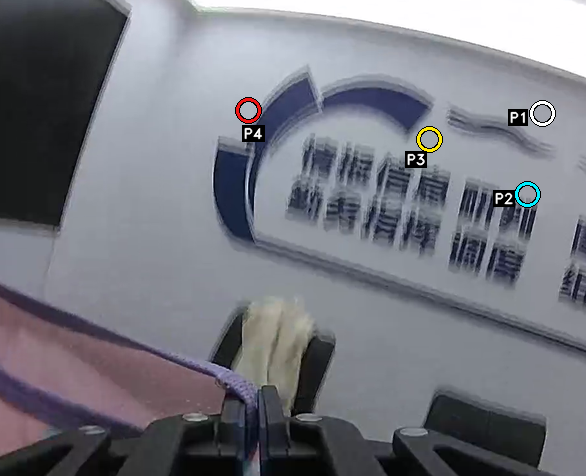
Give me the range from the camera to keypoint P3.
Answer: 267 centimeters.
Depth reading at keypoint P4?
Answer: 298 centimeters.
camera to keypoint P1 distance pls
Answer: 251 centimeters.
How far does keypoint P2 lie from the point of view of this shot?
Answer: 249 centimeters.
